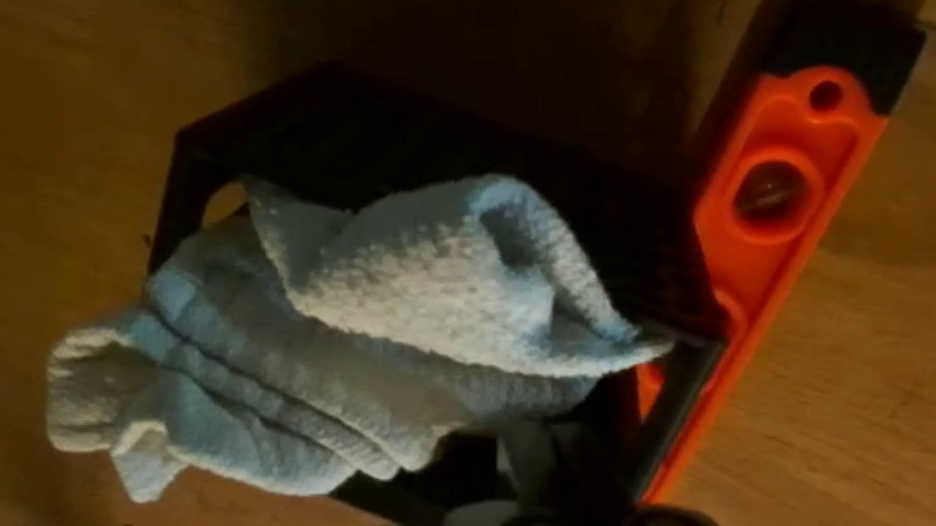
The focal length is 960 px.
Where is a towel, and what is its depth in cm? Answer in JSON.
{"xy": [338, 386], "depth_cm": 22.9}
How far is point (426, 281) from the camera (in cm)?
17.7
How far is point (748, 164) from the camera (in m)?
0.30
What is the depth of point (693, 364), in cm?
21.5
